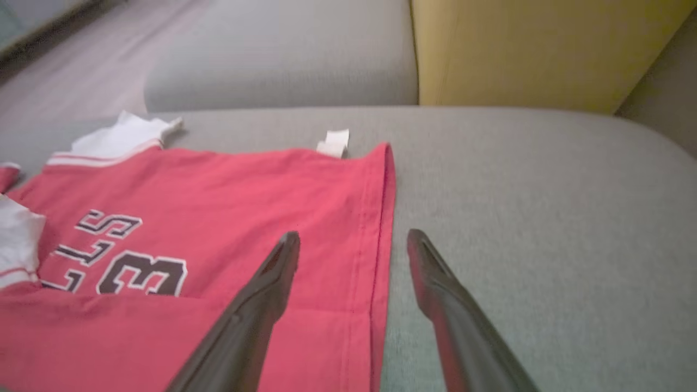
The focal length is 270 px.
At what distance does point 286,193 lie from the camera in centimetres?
24.4

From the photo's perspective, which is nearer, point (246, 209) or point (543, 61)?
point (246, 209)

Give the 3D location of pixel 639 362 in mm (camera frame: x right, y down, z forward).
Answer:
(181, 91, 156)

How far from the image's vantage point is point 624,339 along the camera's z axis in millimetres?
164

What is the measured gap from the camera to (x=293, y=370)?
0.523ft

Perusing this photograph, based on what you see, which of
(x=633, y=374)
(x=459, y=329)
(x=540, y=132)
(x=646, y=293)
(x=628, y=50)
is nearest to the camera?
(x=459, y=329)

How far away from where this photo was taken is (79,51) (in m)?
1.630

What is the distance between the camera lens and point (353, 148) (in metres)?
0.285

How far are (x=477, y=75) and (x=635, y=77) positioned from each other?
0.720 ft

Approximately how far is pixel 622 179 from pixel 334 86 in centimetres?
41.6

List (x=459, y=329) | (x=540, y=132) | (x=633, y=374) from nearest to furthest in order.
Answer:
(x=459, y=329), (x=633, y=374), (x=540, y=132)

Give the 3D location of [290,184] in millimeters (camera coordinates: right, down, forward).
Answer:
(-54, -31, 250)

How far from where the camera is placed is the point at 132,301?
0.625 feet

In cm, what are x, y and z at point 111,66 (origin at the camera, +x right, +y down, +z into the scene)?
(-132.1, -84.6, 142.7)

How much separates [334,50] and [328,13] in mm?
147

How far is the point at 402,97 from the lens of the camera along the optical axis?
0.500 meters

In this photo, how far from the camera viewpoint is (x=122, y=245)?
22.9 centimetres

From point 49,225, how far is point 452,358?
1.228 ft

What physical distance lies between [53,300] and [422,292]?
0.909ft

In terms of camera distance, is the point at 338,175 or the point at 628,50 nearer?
the point at 338,175

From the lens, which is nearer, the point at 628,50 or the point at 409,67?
the point at 628,50

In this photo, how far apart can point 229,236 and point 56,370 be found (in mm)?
143

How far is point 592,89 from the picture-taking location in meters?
0.371
